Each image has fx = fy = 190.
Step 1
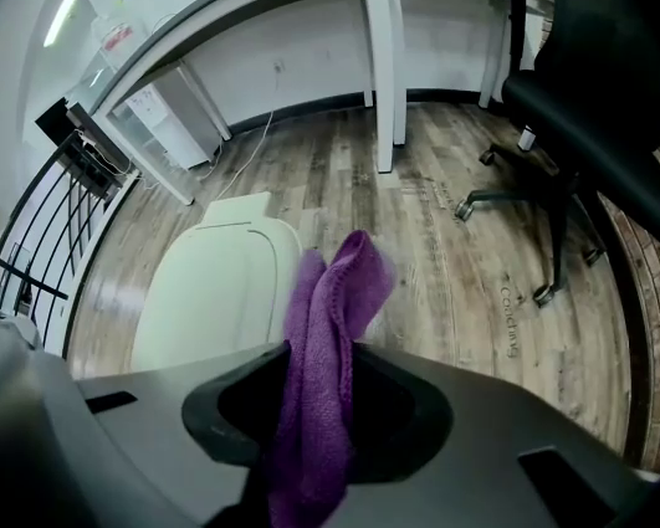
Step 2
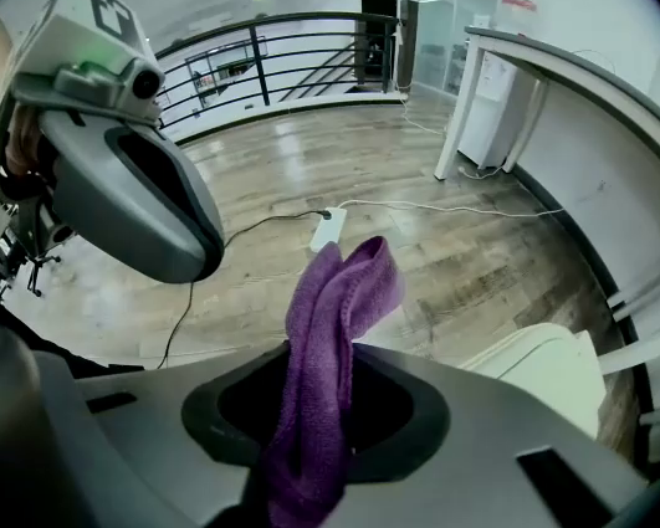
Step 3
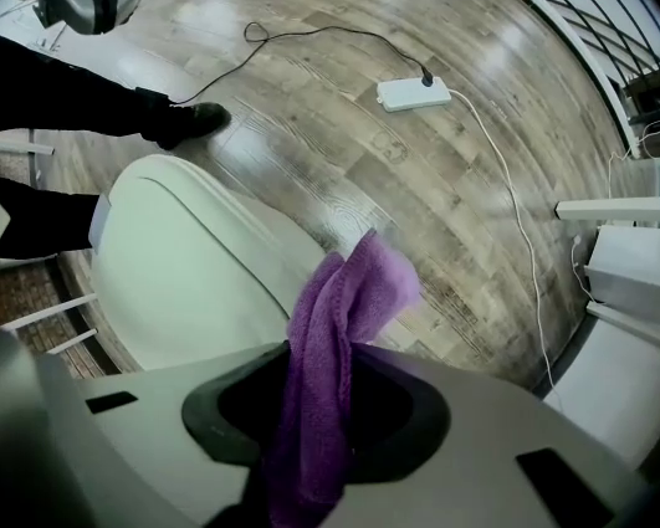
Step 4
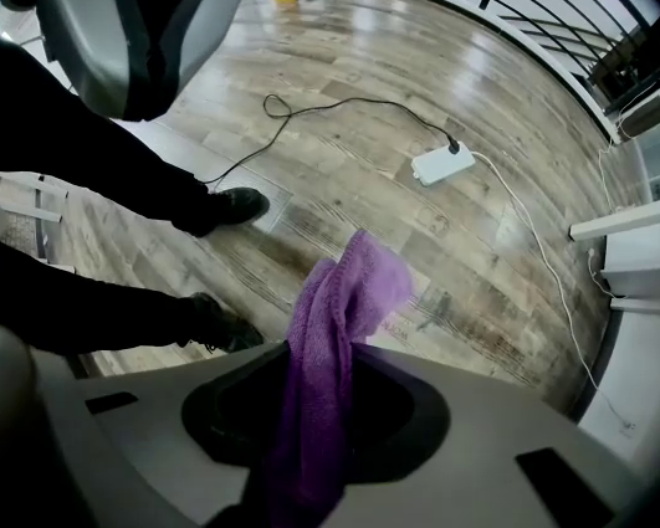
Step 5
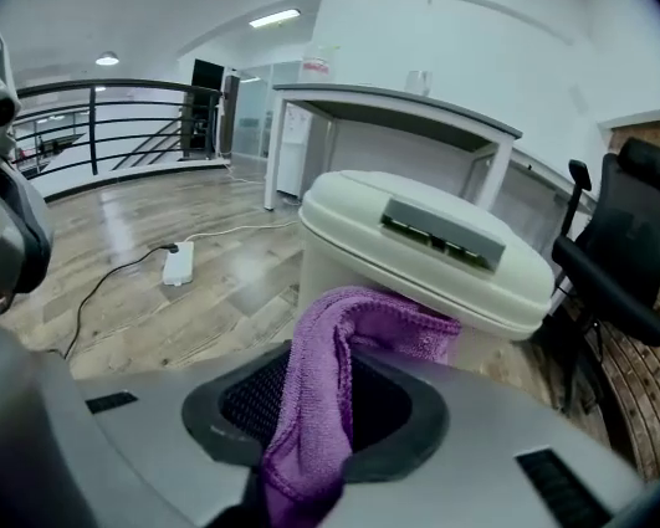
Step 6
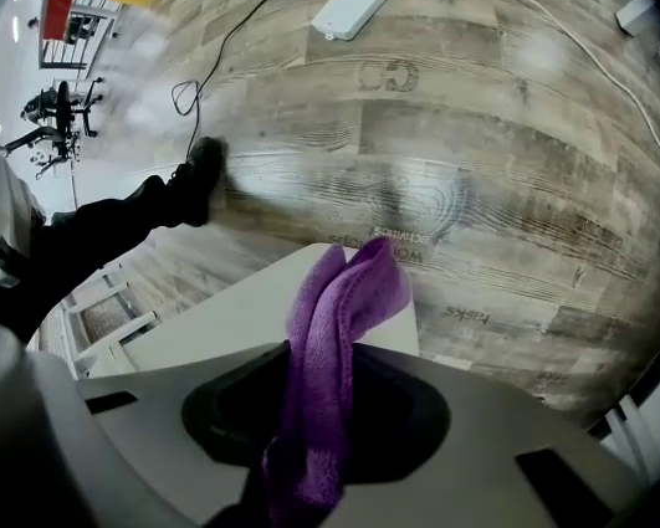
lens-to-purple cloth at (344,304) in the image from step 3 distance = 102 millimeters
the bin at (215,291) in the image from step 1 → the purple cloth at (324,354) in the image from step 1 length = 128 millimeters
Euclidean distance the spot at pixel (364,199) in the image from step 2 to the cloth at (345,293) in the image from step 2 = 794 millimeters
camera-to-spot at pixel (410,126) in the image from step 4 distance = 527 millimeters
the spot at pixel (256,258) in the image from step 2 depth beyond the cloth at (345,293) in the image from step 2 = 562 millimeters
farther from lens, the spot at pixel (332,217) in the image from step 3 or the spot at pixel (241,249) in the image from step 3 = the spot at pixel (332,217) in the image from step 3
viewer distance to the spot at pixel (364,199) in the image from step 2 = 824 millimeters
